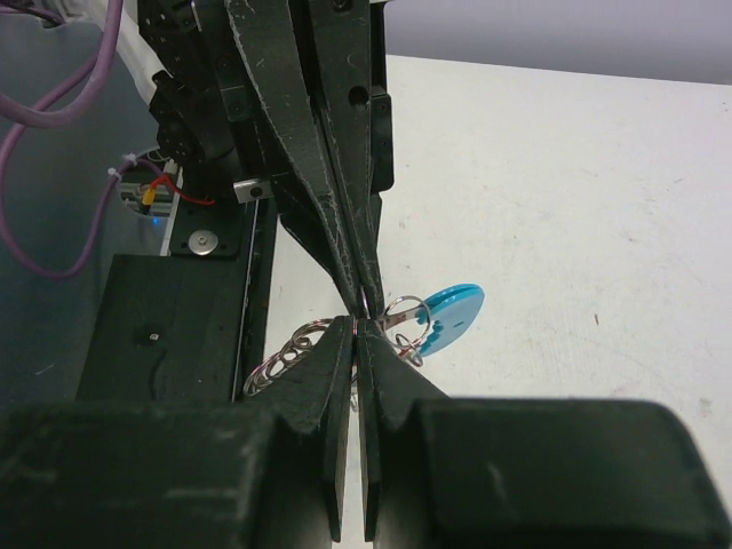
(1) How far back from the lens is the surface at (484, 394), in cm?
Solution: 43 cm
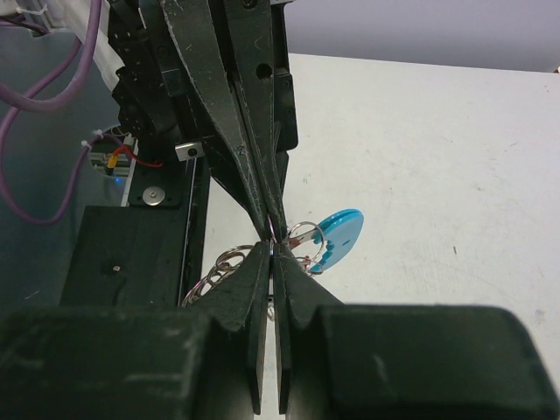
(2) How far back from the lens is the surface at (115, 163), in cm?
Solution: 48 cm
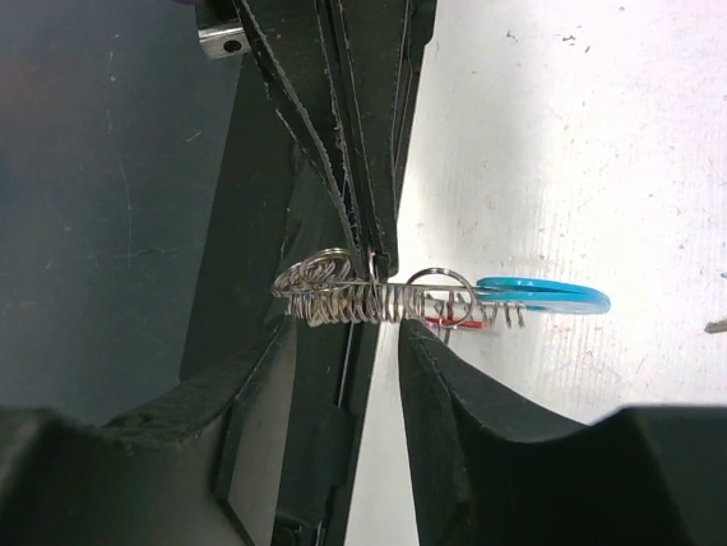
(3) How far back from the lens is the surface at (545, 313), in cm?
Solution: 35 cm
